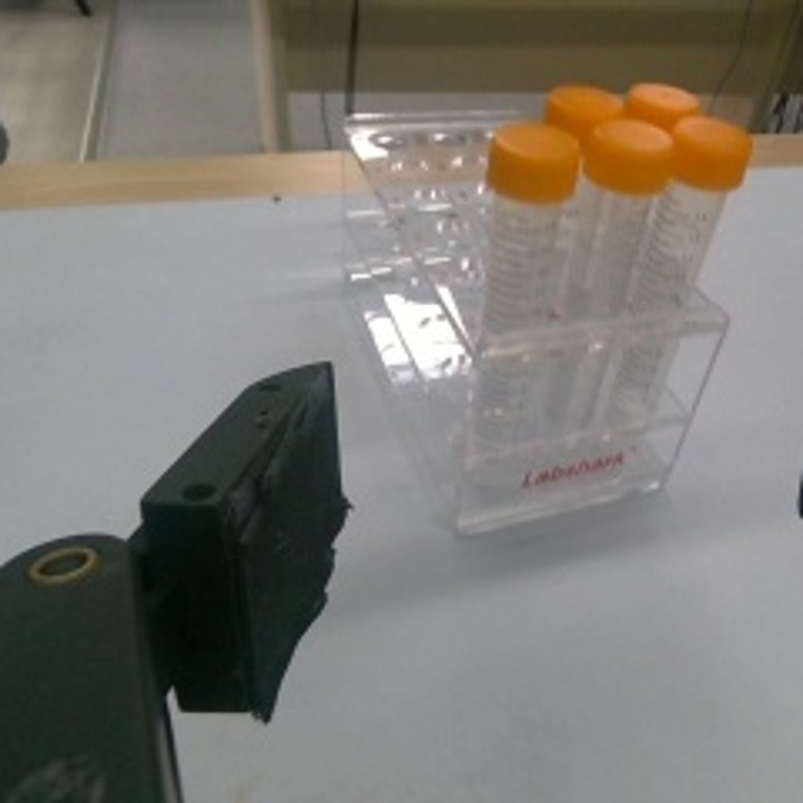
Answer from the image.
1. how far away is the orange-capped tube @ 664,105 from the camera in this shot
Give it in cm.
19.3
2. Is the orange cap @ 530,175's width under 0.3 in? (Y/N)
N
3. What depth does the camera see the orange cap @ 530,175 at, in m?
0.168
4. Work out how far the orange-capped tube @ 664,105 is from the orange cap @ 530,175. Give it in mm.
52
